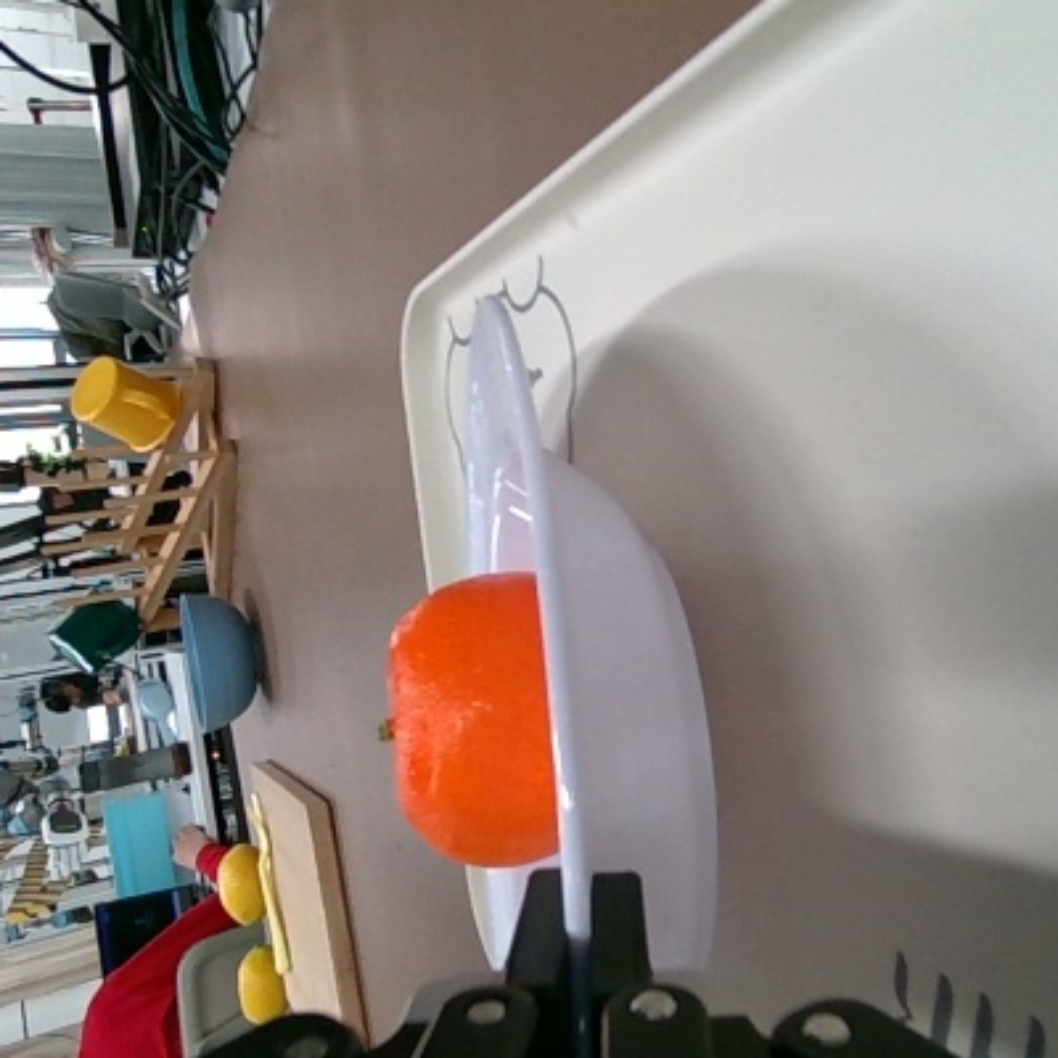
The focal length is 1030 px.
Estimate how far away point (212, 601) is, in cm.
97.8
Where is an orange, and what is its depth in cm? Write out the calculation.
Position in the image: (469, 681)
Edge pixels: (457, 583), (481, 862)
Size in the image = √((481 - 457)² + (862 - 583)²) = 280 px
Physical size ≈ 5.9 cm
Depth = focal length × physical size / size in the image = 1030 × 5.9 / 280 = 21.7 cm
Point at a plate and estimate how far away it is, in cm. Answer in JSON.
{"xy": [633, 752], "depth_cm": 16.8}
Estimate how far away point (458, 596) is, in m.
0.223
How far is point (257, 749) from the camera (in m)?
1.073
